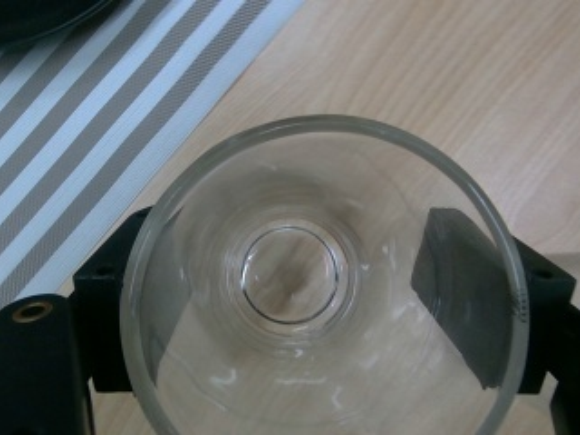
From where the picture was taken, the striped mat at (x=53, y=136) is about 20.9 centimetres away.
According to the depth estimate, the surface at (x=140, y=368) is 7.0 centimetres from the camera.
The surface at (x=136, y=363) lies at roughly 7.0 centimetres from the camera.
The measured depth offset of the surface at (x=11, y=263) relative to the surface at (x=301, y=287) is 3.2 centimetres.
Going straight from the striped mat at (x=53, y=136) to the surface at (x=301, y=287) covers 16.0 centimetres.
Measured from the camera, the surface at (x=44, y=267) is 20.3 centimetres away.
